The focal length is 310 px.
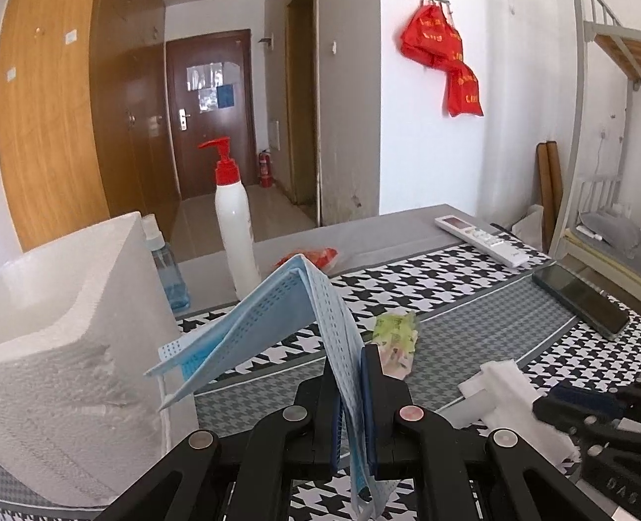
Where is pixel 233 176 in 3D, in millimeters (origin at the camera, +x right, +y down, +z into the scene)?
(-96, -92, 315)

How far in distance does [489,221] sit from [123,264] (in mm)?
2059

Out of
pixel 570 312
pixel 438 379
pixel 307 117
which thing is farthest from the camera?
pixel 307 117

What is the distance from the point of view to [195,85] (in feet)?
9.50

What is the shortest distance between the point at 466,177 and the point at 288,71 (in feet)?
5.83

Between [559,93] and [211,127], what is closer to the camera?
[559,93]

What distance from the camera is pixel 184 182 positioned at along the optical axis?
336.4 cm

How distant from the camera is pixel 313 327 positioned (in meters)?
0.33

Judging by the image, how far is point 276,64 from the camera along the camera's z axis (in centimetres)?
258.7

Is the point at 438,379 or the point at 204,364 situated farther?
the point at 438,379

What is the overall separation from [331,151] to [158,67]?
226.1 centimetres

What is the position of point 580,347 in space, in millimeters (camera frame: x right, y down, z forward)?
(293, 97, 241)

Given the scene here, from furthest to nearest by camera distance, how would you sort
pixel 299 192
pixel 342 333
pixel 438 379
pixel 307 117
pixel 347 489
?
pixel 299 192
pixel 307 117
pixel 438 379
pixel 347 489
pixel 342 333

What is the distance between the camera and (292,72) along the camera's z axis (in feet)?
7.48

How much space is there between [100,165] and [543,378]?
1.51 meters

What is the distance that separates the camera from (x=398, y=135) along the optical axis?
130.1 centimetres

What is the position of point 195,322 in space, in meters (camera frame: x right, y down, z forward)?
(-0.152, 0.073, 0.342)

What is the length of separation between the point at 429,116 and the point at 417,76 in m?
0.21

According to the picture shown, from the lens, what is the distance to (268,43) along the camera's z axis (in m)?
2.72

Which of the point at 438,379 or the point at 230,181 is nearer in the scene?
the point at 438,379

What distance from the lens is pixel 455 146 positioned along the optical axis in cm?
143.3

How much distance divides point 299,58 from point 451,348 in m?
2.71

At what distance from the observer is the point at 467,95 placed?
1.21 m
